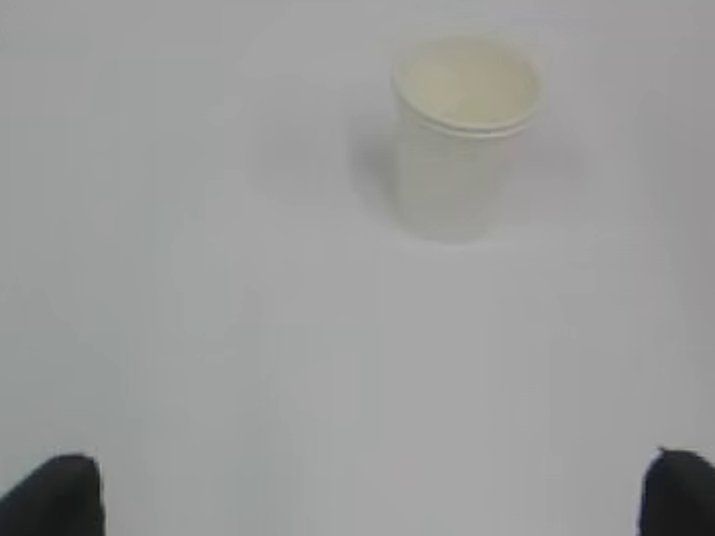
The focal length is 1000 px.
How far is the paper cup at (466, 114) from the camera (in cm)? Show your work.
Actual size: about 9.9 cm
Edge pixels: (466, 39), (466, 239)
Apparent size = 239 - 39 = 200 px
Distance = focal length * actual size / apparent size = 1000 * 9.9 / 200 = 49.5 cm
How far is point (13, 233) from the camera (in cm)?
49.8
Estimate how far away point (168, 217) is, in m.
0.512
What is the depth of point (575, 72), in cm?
62.2
